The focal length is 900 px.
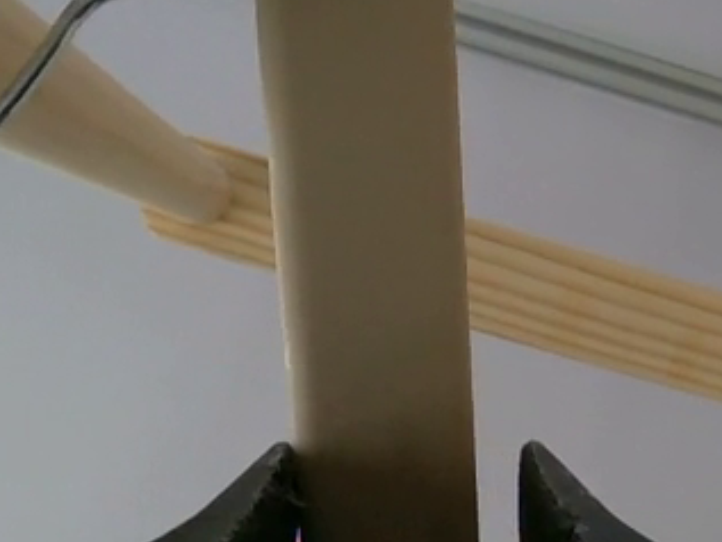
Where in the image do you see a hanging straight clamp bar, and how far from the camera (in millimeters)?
[363,124], 128 millimeters

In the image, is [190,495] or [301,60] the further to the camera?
[190,495]

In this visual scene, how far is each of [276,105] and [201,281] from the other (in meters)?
0.625

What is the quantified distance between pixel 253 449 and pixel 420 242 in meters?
0.633

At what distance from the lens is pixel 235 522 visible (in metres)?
0.105

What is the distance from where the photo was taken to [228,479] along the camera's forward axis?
0.735 m

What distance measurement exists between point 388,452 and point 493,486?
0.623 metres

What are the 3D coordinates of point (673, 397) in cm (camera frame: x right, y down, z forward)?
(26.2, 10.6, 72.5)

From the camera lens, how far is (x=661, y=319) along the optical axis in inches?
15.10

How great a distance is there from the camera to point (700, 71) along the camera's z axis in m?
0.710

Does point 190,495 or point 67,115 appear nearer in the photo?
point 67,115

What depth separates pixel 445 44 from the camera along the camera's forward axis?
127 millimetres

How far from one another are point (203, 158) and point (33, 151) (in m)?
0.133

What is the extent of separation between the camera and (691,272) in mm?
728

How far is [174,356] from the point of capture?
74.1cm

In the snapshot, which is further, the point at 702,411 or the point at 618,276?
the point at 702,411

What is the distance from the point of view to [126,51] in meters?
0.752

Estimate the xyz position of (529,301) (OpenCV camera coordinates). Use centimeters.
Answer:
(7.4, 1.4, 38.6)
